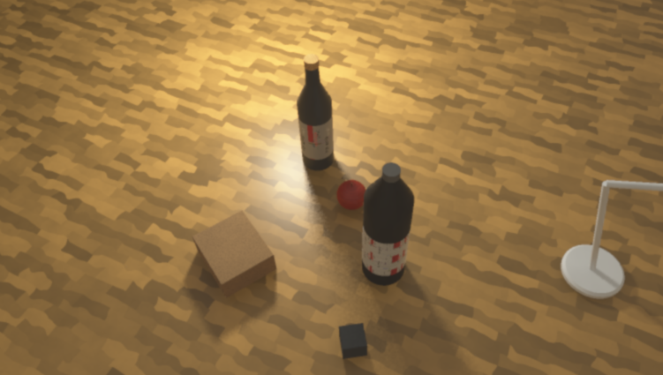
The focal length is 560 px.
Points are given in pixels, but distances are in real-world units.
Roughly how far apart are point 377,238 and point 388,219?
0.07 meters

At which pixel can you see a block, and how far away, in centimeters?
[352, 341], 101.3 centimeters

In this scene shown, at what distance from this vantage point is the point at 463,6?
5.589ft

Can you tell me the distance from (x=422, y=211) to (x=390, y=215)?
1.025 feet

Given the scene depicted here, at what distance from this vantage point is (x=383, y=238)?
3.265 ft

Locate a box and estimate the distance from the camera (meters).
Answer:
[235,253], 1.120 meters

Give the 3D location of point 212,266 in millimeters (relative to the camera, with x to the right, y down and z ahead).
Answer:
(-235, 155, 1104)

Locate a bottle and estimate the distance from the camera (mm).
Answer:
(387, 227), 965 mm

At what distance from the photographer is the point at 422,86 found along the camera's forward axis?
4.888ft

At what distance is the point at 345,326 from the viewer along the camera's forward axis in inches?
40.57

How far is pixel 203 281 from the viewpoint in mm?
1147

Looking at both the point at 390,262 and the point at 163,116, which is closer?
the point at 390,262

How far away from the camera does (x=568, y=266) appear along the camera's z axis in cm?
112.4

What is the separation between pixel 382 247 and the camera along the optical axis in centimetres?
101.8

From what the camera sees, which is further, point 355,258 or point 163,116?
point 163,116

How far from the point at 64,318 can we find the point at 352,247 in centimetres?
59.3

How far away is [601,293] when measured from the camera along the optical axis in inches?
42.81

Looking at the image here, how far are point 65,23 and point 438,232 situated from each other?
131.3cm

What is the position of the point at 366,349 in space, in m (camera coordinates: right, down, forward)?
(0.064, 0.293, 1.019)
